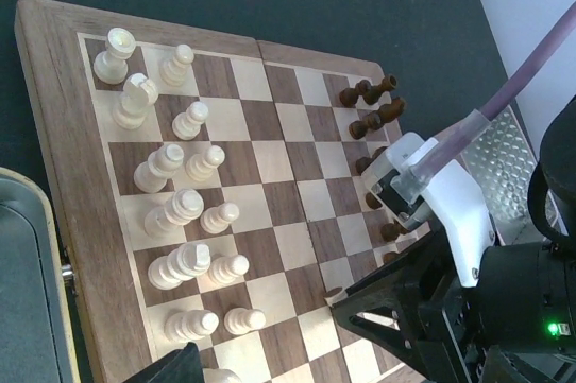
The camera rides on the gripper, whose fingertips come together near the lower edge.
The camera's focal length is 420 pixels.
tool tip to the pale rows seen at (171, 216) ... 14.3 cm
